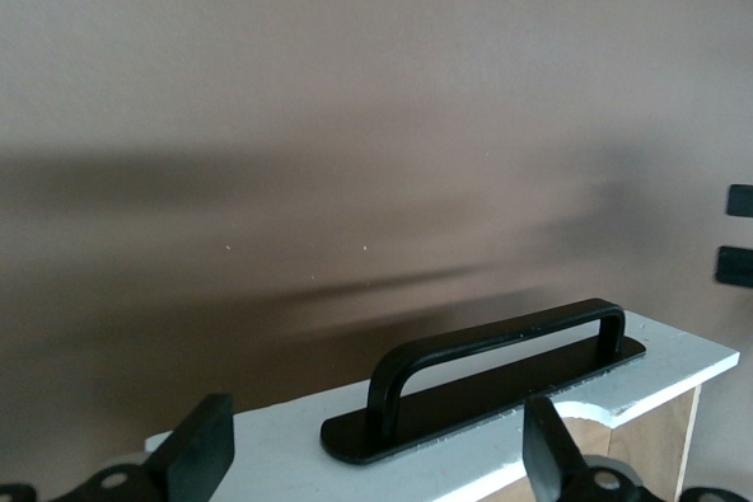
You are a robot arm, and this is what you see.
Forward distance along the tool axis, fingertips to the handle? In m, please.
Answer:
approximately 0.059 metres
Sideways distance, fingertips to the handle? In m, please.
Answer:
right: 0.013 metres
